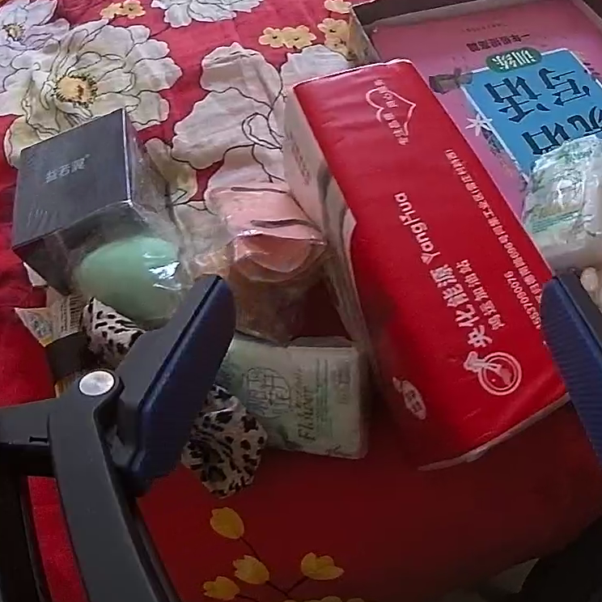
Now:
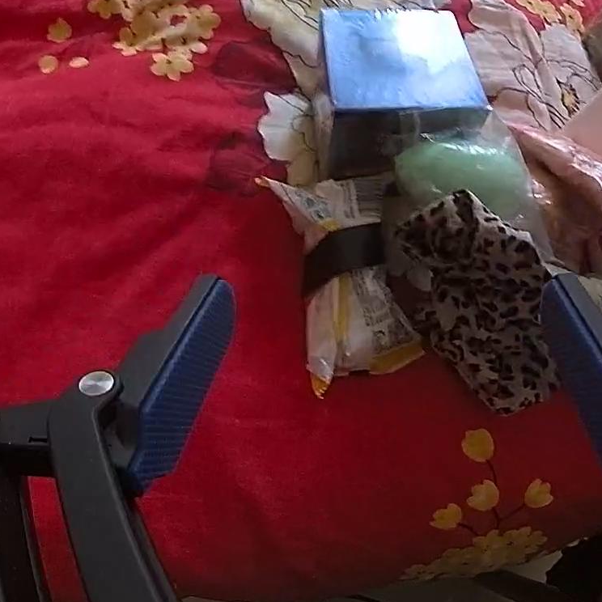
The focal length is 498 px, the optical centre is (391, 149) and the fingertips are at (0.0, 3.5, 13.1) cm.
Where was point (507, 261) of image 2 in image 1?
[121, 360]
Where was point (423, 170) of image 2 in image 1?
[83, 281]
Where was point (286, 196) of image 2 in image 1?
[25, 321]
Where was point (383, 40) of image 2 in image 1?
[56, 166]
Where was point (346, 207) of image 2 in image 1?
[62, 321]
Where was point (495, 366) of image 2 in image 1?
[196, 451]
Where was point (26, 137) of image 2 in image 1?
out of view
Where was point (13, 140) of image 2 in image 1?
out of view
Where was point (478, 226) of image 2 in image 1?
[91, 334]
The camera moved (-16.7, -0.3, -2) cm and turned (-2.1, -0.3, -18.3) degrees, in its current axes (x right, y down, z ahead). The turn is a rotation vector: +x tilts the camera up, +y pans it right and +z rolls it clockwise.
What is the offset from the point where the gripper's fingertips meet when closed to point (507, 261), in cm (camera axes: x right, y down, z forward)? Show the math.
In image 1: (121, 360)
Lens distortion: too large to triangulate
Estimated depth: about 18.2 cm
Right of the camera: about 4.4 cm
Down from the camera: about 4.2 cm
From the fingertips = (right, down, depth) - fingertips = (4.4, 4.2, 18.2) - (0.0, 3.5, 13.1) = (4.4, 0.7, 5.1) cm
If I closed now, would that point be between the fingertips? no
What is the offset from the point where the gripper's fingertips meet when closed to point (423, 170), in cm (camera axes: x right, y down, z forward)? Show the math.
In image 1: (83, 281)
Lens distortion: too large to triangulate
Estimated depth: about 21.5 cm
Right of the camera = (x - centre x) * depth / focal length = (423 - 391) * 21.5 / 498 = 1.4 cm
Down from the camera = (y - centre y) * depth / focal length = (170 - 149) * 21.5 / 498 = 0.9 cm
From the fingertips = (right, down, depth) - fingertips = (1.4, 0.9, 21.5) - (0.0, 3.5, 13.1) = (1.4, -2.6, 8.4) cm
If I closed now, would that point be between the fingertips? no
